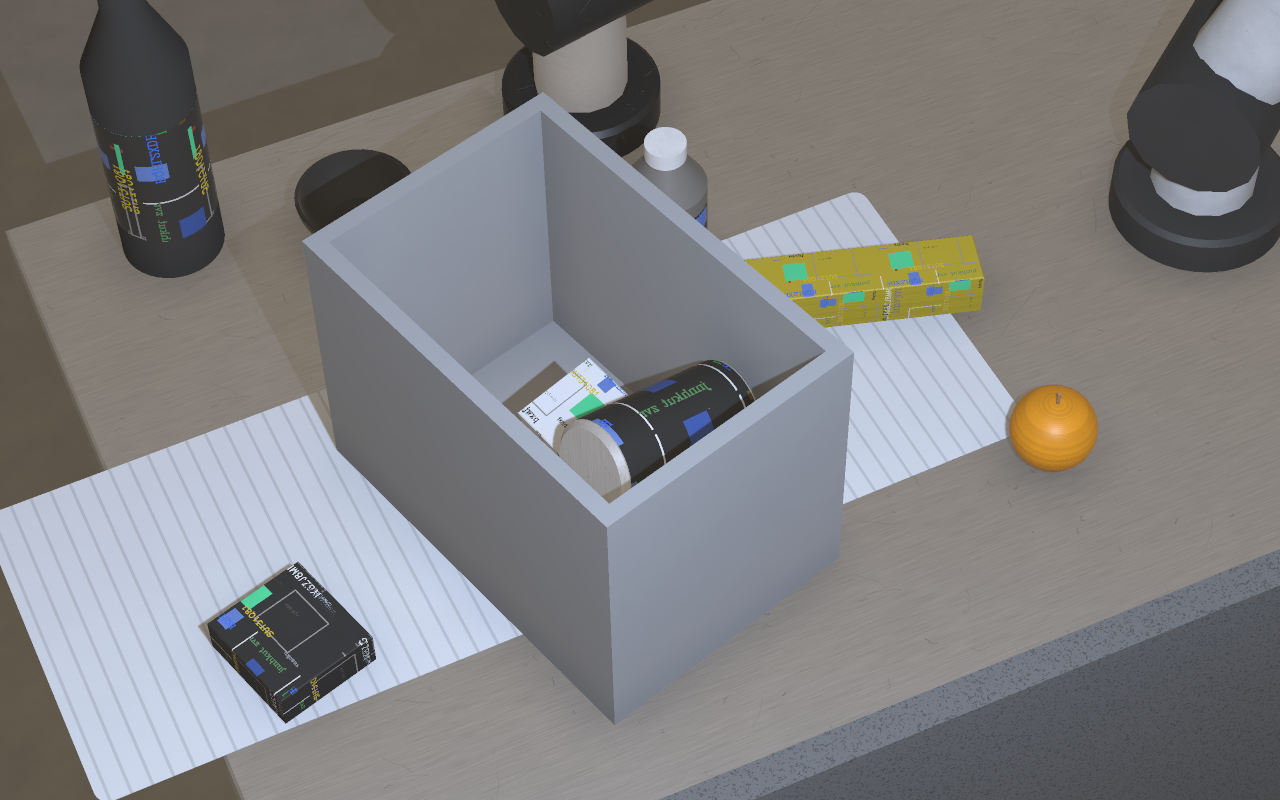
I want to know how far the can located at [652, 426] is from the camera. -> Estimated at 1.72 m.
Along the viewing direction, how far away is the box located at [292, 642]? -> I'd estimate 1.80 m.
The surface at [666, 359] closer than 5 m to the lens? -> Yes
